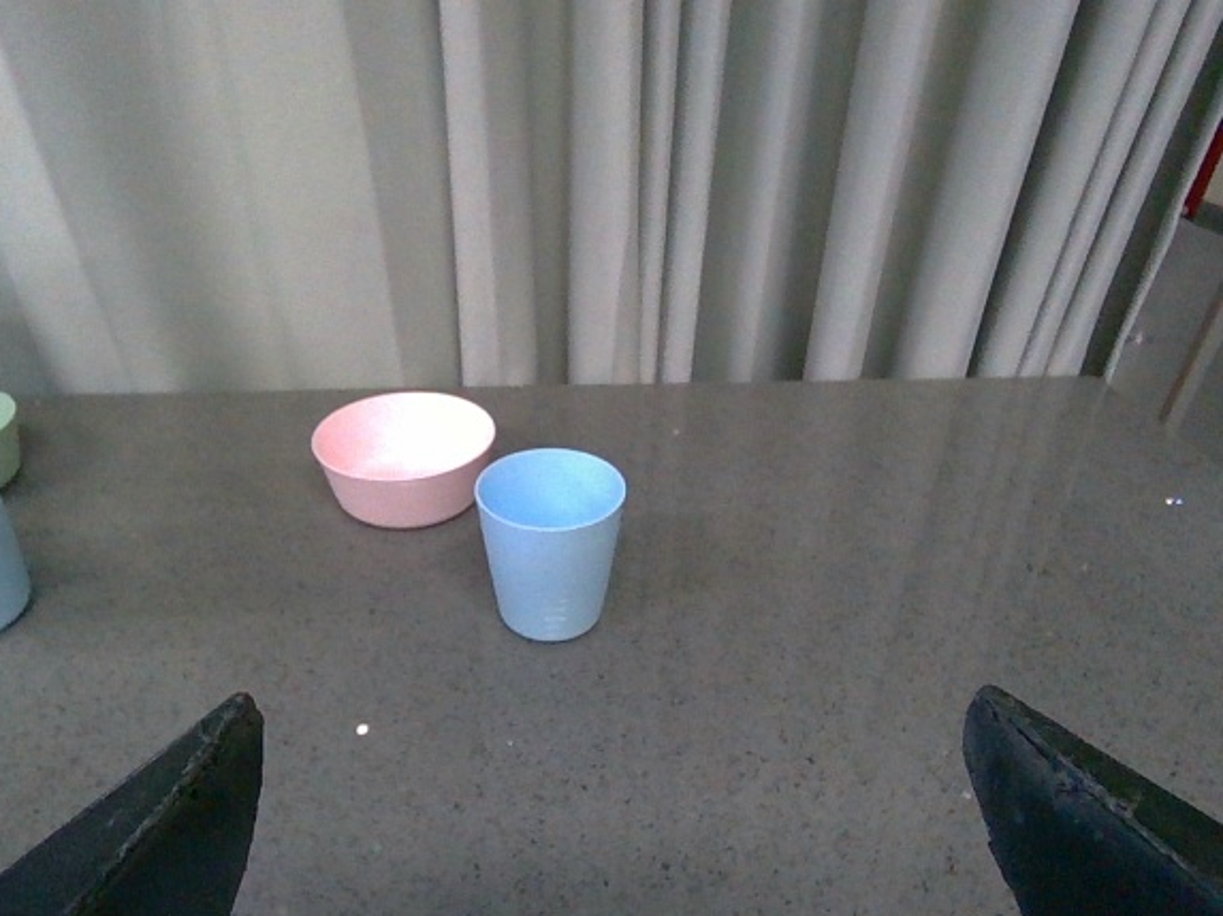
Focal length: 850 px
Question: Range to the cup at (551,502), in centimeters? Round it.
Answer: around 47 cm

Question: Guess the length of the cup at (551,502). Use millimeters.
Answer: around 103 mm

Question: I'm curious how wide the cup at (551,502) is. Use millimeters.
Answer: around 65 mm

